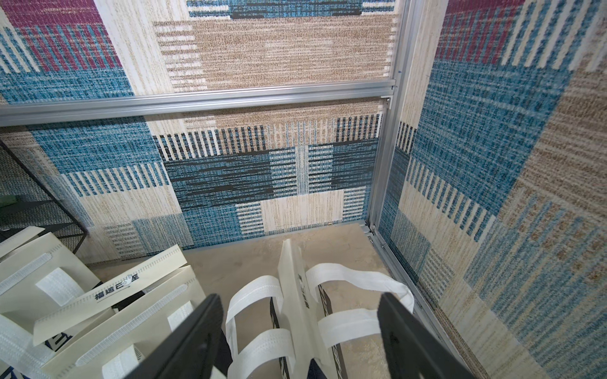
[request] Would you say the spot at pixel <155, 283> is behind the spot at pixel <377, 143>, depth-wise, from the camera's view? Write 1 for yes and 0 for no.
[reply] 0
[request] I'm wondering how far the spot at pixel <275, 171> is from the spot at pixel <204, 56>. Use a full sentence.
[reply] The distance separating the spot at pixel <204, 56> and the spot at pixel <275, 171> is roughly 11.2 in.
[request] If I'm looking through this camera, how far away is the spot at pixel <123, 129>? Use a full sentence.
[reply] The scene depth at the spot at pixel <123, 129> is 18.0 in.
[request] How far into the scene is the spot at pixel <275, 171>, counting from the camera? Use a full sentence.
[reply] The distance from the camera to the spot at pixel <275, 171> comes out to 23.0 in.
